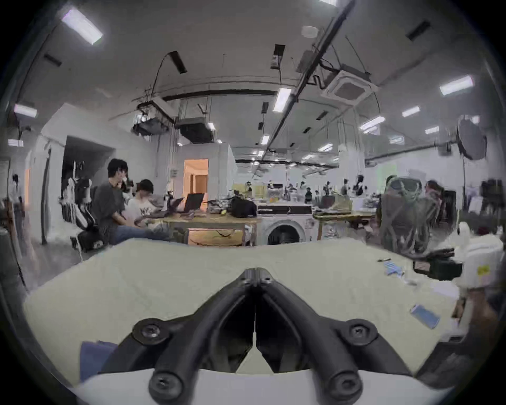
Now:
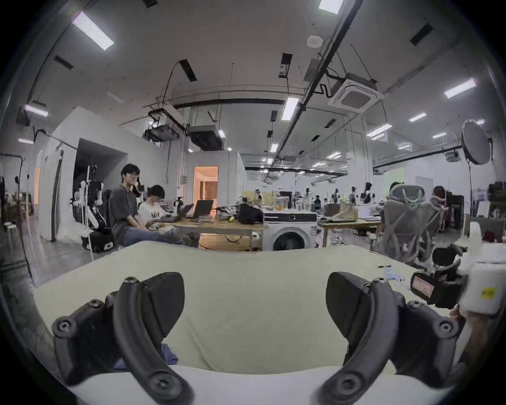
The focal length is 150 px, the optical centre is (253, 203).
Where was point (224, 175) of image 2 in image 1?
[215, 168]
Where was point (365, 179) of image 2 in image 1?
[357, 171]
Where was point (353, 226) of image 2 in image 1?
[347, 218]
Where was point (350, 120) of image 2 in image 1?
[343, 113]
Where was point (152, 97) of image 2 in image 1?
[141, 91]
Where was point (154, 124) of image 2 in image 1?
[143, 118]
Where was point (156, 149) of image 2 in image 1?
[145, 143]
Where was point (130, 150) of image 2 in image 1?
[118, 145]
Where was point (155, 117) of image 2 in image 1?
[144, 110]
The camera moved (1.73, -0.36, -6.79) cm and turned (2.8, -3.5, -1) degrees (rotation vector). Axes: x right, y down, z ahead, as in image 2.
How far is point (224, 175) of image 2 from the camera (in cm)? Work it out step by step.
Match in image 1: (215, 168)
Lens distortion: small
Corrected for the turn = (215, 168) rotated by (-2.8, 3.5, 1) degrees = (225, 175)
Disparity in x = 225 - 224 = 1 px, too small to triangulate
Estimated depth: about 640.1 cm
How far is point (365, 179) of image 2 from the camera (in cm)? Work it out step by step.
Match in image 1: (357, 171)
Lens distortion: too large to triangulate
Estimated depth: about 552.6 cm
